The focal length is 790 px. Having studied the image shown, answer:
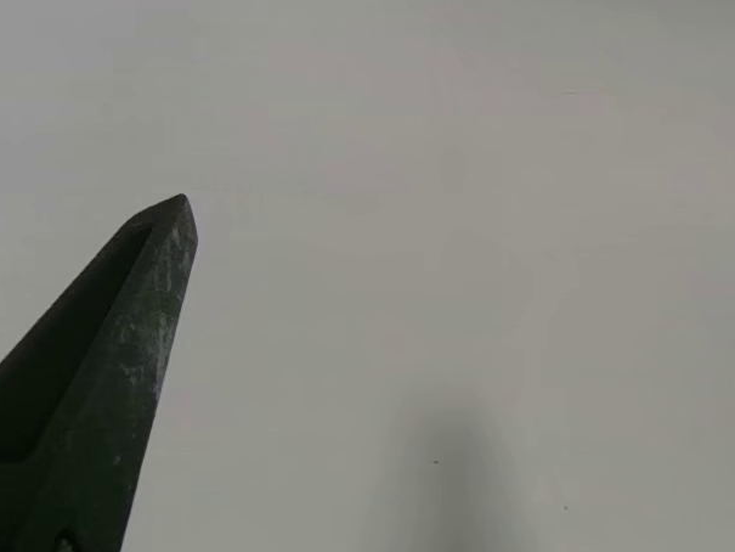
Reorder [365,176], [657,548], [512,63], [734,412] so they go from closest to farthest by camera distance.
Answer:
[657,548]
[734,412]
[365,176]
[512,63]

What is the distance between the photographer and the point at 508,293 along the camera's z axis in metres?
0.23

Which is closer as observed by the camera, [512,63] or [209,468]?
[209,468]

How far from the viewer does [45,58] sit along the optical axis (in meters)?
0.32

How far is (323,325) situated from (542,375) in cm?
6.3

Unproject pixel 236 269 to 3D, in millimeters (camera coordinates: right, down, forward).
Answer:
(-39, -2, 241)

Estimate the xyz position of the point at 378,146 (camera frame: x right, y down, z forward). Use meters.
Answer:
(0.004, -0.047, 0.284)

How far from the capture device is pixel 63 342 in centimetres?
8.9

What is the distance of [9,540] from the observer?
6.7cm

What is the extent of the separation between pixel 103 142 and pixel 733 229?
0.723 ft

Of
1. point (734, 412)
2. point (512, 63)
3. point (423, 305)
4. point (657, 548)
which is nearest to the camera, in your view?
point (657, 548)

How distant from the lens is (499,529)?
0.601 feet

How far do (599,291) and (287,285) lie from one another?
0.309 feet

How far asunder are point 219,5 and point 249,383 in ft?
0.69

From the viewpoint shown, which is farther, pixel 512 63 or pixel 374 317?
pixel 512 63

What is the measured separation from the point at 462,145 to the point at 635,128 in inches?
2.72

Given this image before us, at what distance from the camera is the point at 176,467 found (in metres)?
0.20

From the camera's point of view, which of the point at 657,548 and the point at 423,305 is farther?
the point at 423,305

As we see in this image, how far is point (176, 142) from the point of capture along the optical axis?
0.28 meters

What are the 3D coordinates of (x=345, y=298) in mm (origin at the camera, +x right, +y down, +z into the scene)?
(-6, 6, 233)

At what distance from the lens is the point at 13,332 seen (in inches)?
8.85

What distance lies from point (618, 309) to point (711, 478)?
0.06 meters

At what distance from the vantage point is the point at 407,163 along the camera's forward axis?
0.28 meters
